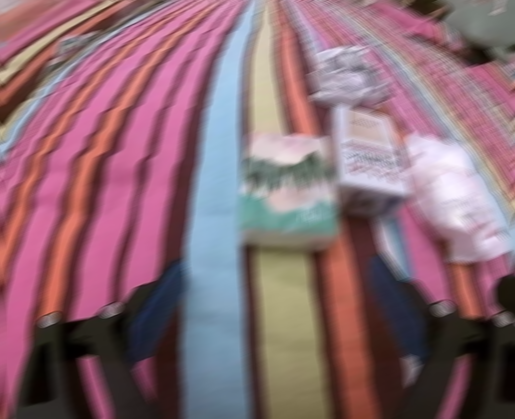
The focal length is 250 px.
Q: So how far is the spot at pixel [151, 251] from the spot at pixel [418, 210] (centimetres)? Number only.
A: 17.2
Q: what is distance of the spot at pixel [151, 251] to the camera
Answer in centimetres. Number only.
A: 12.5
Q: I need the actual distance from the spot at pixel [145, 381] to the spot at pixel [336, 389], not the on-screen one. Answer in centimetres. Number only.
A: 9.1
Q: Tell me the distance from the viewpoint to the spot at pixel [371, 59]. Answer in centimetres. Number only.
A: 31.6
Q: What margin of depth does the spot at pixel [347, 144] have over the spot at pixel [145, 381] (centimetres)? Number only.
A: 5.3
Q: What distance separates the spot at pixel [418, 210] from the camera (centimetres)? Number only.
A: 14.5
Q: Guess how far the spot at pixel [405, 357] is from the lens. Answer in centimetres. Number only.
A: 9.9
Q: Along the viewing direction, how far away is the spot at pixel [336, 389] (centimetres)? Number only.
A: 9.2
